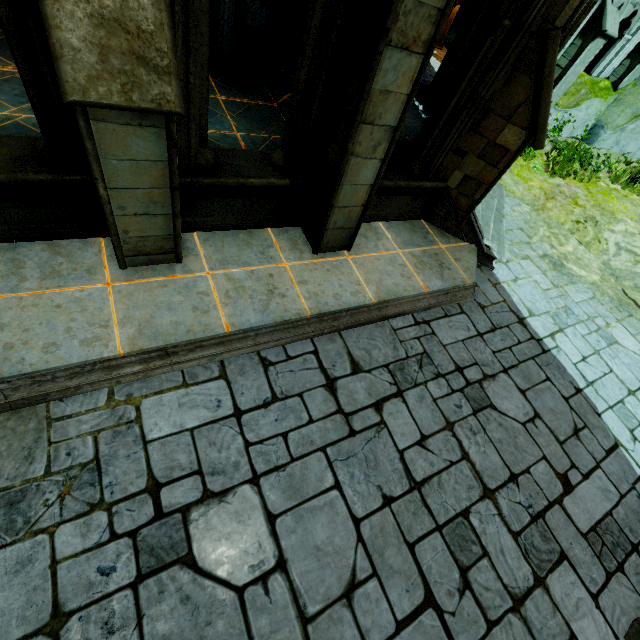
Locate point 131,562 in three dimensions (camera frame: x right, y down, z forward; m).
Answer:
(-1.60, 2.06, 2.72)

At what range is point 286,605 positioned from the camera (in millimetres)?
2869

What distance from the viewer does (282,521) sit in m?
3.21

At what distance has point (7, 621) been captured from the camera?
2346mm

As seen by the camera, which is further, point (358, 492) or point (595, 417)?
point (595, 417)

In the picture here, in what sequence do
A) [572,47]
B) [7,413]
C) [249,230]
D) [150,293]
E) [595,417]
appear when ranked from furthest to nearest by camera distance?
[572,47] → [595,417] → [249,230] → [150,293] → [7,413]

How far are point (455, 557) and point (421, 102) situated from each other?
33.6ft

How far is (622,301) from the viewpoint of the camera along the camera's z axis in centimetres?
798

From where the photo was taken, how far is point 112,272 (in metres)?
3.82

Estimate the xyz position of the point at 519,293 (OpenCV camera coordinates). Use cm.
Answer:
(421, -56, 675)

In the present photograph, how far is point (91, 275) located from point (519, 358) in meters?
6.56

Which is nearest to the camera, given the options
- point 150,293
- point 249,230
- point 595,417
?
point 150,293

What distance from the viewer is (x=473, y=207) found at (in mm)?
6102

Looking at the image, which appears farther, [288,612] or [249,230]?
[249,230]

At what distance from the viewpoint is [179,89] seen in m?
2.49

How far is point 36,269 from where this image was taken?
140 inches

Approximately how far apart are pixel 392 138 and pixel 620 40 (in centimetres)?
1252

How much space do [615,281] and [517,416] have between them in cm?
645

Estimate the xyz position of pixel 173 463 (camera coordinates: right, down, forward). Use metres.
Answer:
(-1.47, 1.44, 3.20)

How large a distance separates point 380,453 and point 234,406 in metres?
1.85

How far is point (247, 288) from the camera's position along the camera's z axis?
4293mm

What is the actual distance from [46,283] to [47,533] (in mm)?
2444
